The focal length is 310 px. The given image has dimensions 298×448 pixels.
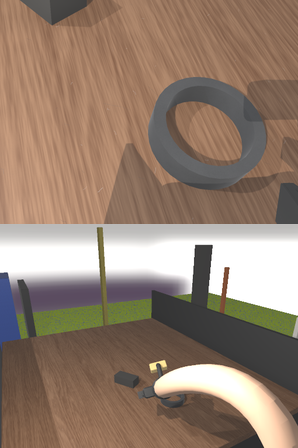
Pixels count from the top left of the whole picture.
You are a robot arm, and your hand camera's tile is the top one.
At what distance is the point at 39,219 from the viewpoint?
0.212 metres

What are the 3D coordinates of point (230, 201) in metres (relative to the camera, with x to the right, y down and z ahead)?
(0.065, 0.071, 0.246)

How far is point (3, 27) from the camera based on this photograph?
0.983ft

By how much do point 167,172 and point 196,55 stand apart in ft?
0.456

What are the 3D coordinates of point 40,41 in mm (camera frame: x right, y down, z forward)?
(-103, -67, 299)

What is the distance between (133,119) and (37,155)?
8.3 cm

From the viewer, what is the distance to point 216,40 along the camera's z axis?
349 mm

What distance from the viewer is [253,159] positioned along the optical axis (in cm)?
24.3

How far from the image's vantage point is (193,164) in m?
0.230

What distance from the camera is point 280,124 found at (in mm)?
299

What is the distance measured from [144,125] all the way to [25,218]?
4.53 inches

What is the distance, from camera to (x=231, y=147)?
0.899 ft

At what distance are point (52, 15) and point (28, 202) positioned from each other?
0.179 metres

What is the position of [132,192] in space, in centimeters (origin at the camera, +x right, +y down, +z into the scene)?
(-1.2, 6.0, 23.5)

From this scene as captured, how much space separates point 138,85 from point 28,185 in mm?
129

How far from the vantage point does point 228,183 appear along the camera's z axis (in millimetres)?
241

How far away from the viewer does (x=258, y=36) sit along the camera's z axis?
0.367 metres
